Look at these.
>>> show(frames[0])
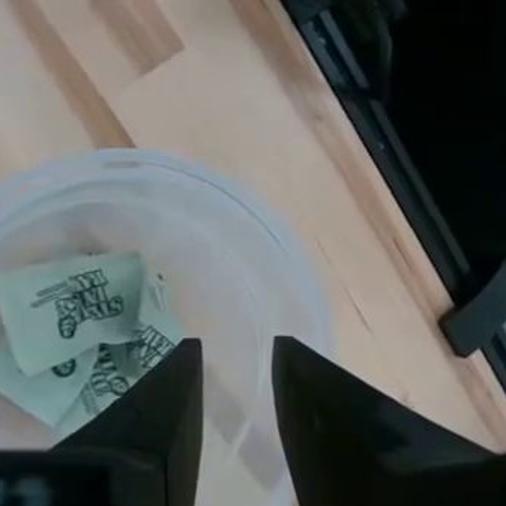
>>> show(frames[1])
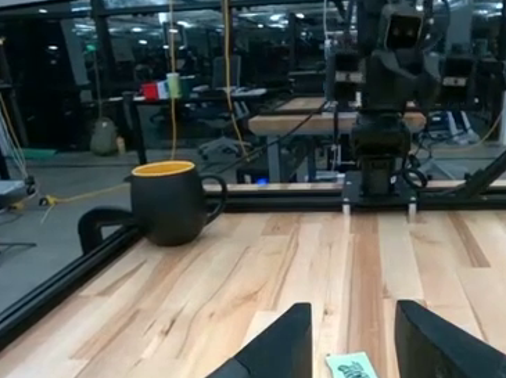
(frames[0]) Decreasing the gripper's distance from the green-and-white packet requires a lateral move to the left.
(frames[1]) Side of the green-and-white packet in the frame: right.
